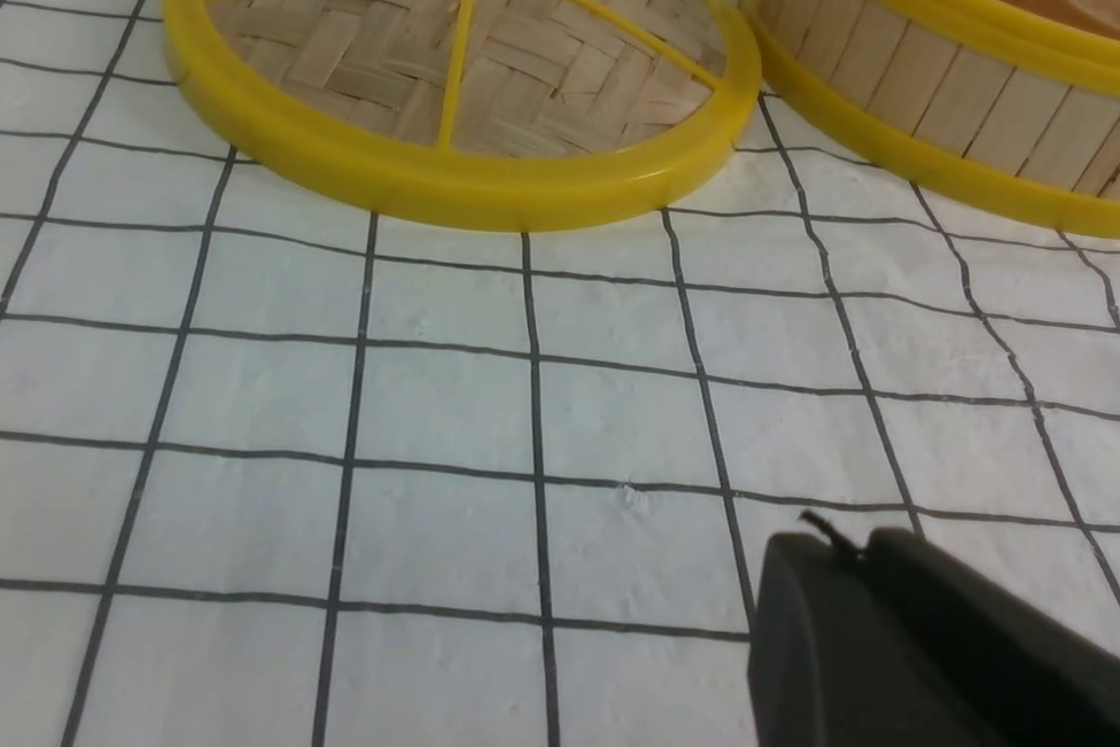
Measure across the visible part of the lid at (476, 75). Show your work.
Actual size ≈ 20.8 cm
Edges: (178, 75), (759, 75)
Size in the image = 759 − 178 = 581 px
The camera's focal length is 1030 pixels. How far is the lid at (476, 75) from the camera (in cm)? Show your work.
Depth = focal length × actual size ÷ size in the image = 1030 × 20.8 ÷ 581 = 36.9 cm
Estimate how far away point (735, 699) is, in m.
0.224
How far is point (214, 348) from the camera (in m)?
0.276
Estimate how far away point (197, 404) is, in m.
0.262
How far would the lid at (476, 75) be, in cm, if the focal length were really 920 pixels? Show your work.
Depth = focal length × actual size ÷ size in the image = 920 × 20.8 ÷ 581 = 32.9 cm
